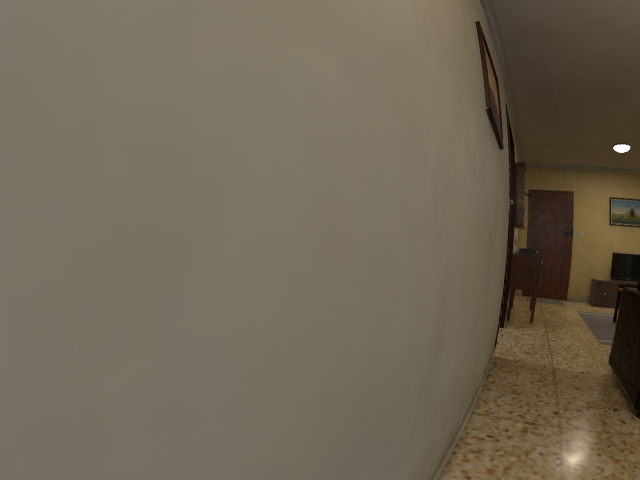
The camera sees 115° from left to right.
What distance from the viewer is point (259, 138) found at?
18.7 centimetres

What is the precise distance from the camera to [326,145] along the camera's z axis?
0.24 m

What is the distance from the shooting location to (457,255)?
2.094 ft

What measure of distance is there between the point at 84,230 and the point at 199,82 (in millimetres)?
96

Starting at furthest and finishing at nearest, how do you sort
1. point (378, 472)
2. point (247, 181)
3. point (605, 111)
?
point (605, 111), point (378, 472), point (247, 181)

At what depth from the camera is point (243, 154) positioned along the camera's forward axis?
7.04 inches

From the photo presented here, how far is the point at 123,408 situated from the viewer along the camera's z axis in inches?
4.82

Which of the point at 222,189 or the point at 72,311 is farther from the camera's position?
the point at 222,189

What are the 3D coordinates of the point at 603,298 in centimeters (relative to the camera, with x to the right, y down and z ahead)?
(468.0, 96.6, 374.7)

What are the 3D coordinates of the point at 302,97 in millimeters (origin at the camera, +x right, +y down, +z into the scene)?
(-13, -103, 216)

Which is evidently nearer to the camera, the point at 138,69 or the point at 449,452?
the point at 138,69

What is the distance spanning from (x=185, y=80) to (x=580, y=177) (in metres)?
6.40

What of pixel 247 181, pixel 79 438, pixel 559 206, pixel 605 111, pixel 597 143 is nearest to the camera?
pixel 79 438

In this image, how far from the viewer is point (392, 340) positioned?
0.38 metres

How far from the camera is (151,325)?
13.8 cm

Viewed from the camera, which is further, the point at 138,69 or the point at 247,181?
the point at 247,181

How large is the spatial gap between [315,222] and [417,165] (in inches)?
9.17

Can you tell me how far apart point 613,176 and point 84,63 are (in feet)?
21.75

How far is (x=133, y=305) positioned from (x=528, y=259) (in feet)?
13.04

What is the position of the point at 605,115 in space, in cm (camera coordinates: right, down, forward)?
(321.1, -140.0, 237.7)

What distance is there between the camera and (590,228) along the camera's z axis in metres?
4.22

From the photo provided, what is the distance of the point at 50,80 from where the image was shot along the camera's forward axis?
0.286 ft

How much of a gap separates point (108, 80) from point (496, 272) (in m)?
1.74
